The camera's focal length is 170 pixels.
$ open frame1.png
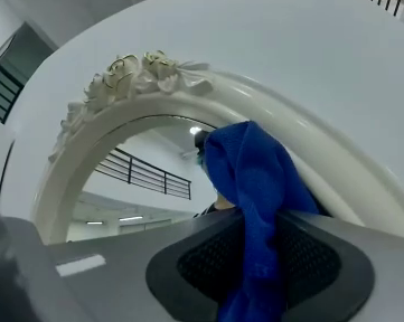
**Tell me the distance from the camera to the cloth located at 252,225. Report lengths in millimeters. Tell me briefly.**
105 mm, roughly.

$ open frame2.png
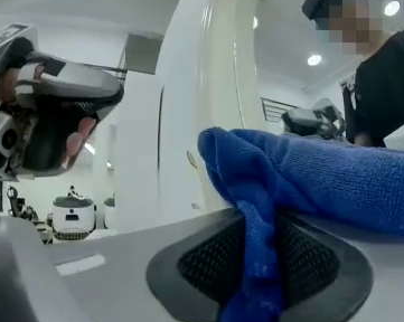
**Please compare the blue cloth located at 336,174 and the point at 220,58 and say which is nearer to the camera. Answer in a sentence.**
It's the blue cloth located at 336,174.

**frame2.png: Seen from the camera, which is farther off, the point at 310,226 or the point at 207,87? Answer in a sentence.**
The point at 207,87 lies farther out.

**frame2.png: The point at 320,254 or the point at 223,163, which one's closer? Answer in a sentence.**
I'd say the point at 320,254.

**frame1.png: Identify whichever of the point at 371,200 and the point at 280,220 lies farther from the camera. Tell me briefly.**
Probably the point at 280,220.

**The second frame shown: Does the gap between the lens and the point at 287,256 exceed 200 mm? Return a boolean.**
false

